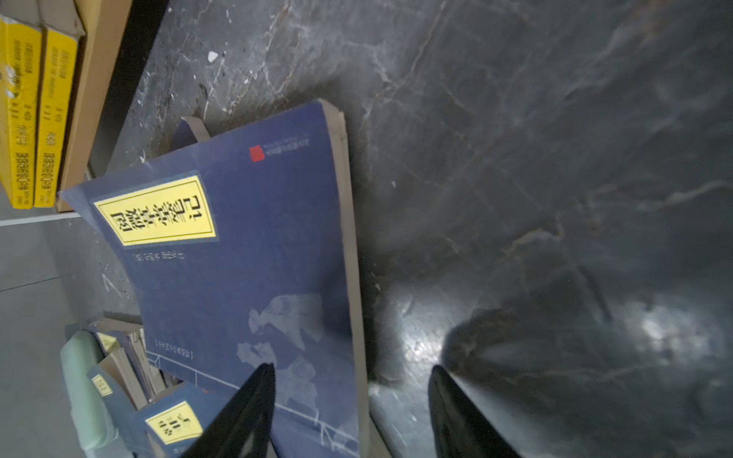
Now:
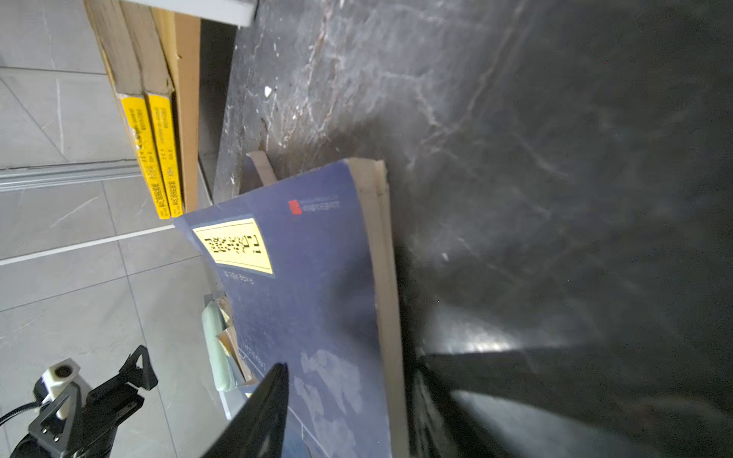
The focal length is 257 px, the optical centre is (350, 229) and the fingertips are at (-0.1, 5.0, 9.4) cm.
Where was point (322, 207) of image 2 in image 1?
[289, 148]
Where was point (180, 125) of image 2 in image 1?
[82, 86]
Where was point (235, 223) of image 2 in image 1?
[168, 185]
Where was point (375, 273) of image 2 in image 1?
[340, 202]
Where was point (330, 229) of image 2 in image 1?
[297, 169]
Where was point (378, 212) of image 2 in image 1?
[341, 153]
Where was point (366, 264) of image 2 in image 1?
[336, 191]
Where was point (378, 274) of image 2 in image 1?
[342, 204]
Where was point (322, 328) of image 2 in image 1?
[284, 272]
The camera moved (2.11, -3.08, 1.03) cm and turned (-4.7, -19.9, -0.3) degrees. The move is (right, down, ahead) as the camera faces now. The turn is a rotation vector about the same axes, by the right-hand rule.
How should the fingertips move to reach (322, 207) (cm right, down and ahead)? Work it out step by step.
Same point in image 1: (289, 148)
Lens distortion: small
Without the rotation = (289, 148) rotated by (4.7, 19.9, 0.3) degrees = (380, 126)
Shift in y = 126 - 207 = -81 px
Pixels from centre = 126 - 229 = -103 px
Depth = (focal length * move down - pixels from centre * move ahead) / shift = (257 * (-3.08) - (-103) * 1.03) / (-81) = (-791.56 - (-106.09)) / (-81) = -685.47 / (-81) = 8.5 cm
Right of the camera = (x - centre x) * depth / focal length = (322 - 350) * 8.5 / 257 = -0.9 cm
Down from the camera = (y - centre y) * depth / focal length = (207 - 229) * 8.5 / 257 = -0.7 cm
Offset = (right, down, depth) - fingertips = (-0.9, -0.7, 8.5) - (-0.1, 5.0, 9.4) = (-0.8, -5.7, -0.9) cm
Is that point where the fingertips would close? no
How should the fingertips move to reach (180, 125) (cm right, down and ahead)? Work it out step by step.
Same point in image 1: (82, 86)
Lens distortion: small
Without the rotation = (82, 86) rotated by (4.7, 19.9, 0.3) degrees = (217, 94)
Shift in x = 217 - 180 = 37 px
Pixels from centre = 217 - 350 = -133 px
Depth = (focal length * move right - pixels from centre * move ahead) / shift = (257 * 2.11 - (-133) * 1.03) / 37 = (542.27 - (-136.99)) / 37 = 679.26 / 37 = 18.4 cm
Right of the camera ≈ -12.1 cm
Down from the camera ≈ -7.0 cm
Offset = (right, down, depth) - fingertips = (-12.1, -7.0, 18.4) - (-0.1, 5.0, 9.4) = (-12.0, -12.0, 9.0) cm
Is that point where the fingertips would close? no
